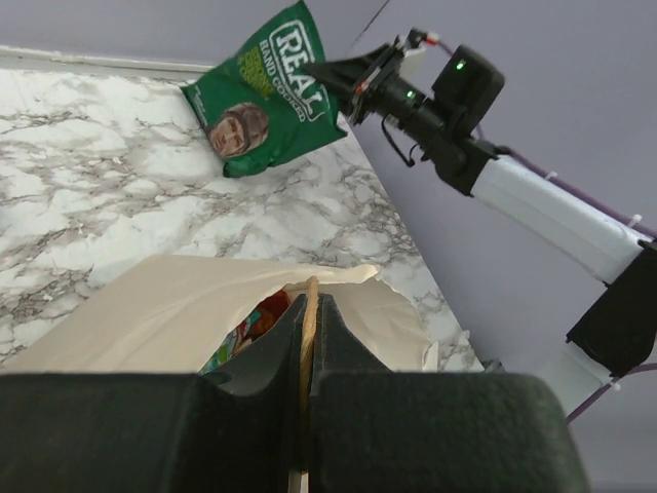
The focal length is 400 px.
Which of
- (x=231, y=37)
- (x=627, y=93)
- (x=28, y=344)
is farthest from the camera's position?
(x=231, y=37)

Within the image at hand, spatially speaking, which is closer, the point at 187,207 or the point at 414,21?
the point at 187,207

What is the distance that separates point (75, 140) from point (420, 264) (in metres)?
0.634

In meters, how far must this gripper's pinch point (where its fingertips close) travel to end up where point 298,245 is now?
0.516

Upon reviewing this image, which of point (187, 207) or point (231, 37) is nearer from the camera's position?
point (187, 207)

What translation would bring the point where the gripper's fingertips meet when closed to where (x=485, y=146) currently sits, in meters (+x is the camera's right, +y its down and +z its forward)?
(0.191, -0.146, 0.333)

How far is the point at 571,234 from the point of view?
0.421m

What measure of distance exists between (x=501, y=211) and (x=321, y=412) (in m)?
0.487

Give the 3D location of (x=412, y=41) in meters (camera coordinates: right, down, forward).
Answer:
(0.112, -0.294, 0.559)

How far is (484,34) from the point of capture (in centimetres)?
70.8

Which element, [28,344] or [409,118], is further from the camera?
[409,118]

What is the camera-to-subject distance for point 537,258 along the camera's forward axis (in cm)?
73.2

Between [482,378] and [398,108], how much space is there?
20.86 inches

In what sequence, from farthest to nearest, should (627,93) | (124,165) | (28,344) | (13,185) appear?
(627,93), (124,165), (13,185), (28,344)

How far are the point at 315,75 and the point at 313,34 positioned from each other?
0.178 feet

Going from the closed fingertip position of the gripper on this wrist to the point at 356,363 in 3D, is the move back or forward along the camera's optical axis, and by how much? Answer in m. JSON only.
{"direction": "back", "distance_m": 0.066}

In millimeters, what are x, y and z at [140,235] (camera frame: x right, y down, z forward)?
(-246, -21, 512)

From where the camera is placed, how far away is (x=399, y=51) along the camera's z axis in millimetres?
532

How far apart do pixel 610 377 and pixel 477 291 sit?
42.7 cm

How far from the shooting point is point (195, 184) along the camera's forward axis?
0.595 metres

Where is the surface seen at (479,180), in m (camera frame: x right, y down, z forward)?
(0.175, -0.085, 0.475)

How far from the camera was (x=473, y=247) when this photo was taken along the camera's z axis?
0.809 metres

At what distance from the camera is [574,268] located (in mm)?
696

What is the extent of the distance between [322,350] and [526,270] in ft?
2.483

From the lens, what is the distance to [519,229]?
29.20 inches

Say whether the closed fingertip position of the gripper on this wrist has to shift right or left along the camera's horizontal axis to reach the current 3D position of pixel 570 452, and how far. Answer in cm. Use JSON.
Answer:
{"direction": "right", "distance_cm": 2.5}

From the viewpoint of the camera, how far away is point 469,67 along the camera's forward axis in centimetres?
47.1
